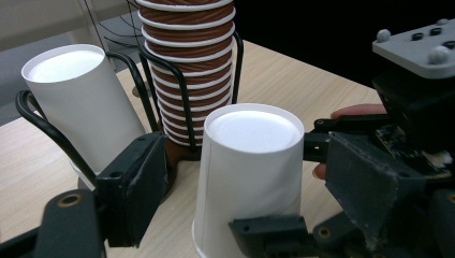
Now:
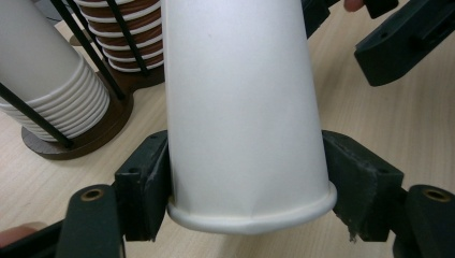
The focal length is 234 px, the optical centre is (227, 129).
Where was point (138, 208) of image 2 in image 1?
on the gripper
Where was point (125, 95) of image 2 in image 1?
[171, 166]
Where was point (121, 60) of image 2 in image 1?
[176, 135]
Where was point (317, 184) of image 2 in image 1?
out of view
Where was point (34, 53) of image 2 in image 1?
[117, 139]
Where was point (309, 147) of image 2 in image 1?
out of view
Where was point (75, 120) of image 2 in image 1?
hidden
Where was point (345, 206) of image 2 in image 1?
on the gripper
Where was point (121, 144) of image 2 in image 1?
[158, 216]
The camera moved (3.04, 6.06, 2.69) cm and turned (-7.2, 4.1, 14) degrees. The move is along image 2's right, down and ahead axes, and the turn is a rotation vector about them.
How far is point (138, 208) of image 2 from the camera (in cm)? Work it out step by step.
Same point in image 1: it moves with the camera, so can't triangulate
Depth ≈ 6.6 cm
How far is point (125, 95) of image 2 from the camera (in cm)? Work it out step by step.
Same point in image 1: (171, 166)
Lens distortion: small
Without the rotation = (171, 166) rotated by (7.2, -4.1, -14) degrees = (161, 151)
Disparity in y = 151 - 95 = 56 px
Pixels from centre = 151 - 129 = 22 px
Depth = (focal length × move down - pixels from centre × move ahead) / disparity = (234 × 6.06 - 22 × 2.69) / 56 = (1418.04 - 59.18) / 56 = 1358.86 / 56 = 24.3 cm
